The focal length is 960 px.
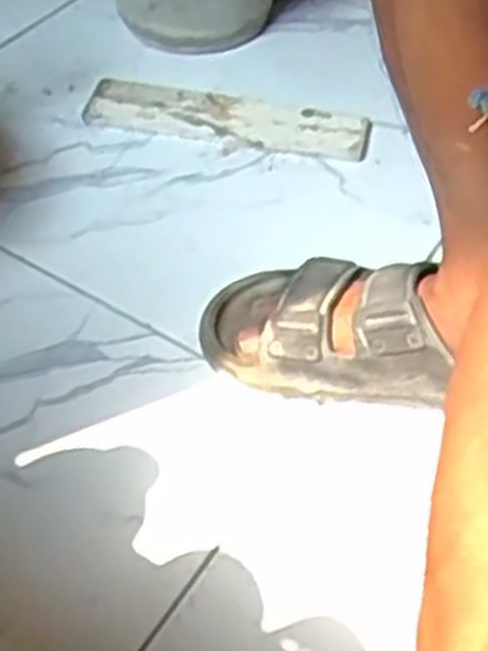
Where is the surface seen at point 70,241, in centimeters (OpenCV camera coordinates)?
(-14.2, -6.9, 78.2)

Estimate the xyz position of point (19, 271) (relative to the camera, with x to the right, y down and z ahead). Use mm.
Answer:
(-179, -44, 766)

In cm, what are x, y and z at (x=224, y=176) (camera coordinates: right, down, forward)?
(-1.8, -13.4, 84.7)

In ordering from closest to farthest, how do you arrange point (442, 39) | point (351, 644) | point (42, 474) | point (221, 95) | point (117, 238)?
point (442, 39), point (351, 644), point (42, 474), point (117, 238), point (221, 95)

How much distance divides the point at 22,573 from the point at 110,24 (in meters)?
0.638

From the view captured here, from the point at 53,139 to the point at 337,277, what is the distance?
1.124ft

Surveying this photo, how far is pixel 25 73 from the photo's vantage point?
946 millimetres

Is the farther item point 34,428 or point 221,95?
point 221,95

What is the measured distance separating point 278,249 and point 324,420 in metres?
0.187

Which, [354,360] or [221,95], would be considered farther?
[221,95]

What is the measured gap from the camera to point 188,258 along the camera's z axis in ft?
2.588

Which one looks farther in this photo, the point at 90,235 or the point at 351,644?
the point at 90,235

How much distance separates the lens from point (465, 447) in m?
0.369

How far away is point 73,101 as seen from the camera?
92.2 cm

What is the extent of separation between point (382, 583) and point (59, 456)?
224mm

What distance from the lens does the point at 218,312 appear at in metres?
0.687

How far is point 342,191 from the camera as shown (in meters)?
0.837

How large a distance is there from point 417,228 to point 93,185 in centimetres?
28.4

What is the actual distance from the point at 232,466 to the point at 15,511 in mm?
142

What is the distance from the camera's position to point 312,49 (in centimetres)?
99.1

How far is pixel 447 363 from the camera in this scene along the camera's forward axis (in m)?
0.625

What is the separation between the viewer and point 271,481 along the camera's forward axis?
0.643 metres

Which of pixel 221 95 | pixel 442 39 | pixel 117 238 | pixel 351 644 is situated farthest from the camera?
pixel 221 95
